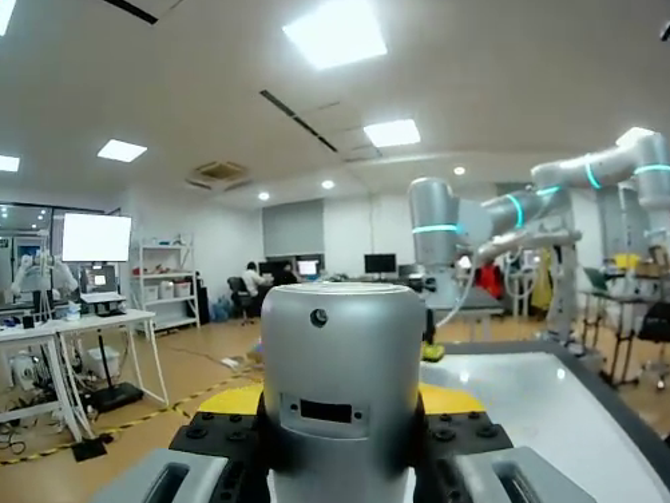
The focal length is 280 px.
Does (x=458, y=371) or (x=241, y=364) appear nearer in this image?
(x=458, y=371)

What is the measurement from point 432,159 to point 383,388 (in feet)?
14.337

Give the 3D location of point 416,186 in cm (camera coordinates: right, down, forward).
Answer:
(17.8, -14.4, 59.5)

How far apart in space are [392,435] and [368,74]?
103.24 inches

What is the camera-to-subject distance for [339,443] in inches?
2.57

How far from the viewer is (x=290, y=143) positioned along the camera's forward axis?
3.492 meters

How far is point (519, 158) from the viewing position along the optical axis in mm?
3576

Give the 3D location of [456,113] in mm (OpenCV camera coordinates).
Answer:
(1328, -1560, 2676)

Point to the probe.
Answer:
[343,389]

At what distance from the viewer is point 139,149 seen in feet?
9.289

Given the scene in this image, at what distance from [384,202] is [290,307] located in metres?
5.325

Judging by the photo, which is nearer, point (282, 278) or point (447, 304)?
point (447, 304)

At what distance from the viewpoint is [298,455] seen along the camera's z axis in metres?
0.068

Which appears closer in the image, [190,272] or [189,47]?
[189,47]

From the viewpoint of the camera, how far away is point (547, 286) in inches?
132.50

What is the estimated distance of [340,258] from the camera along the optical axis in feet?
17.735

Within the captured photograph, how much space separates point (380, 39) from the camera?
1577mm

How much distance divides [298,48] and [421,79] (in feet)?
3.714
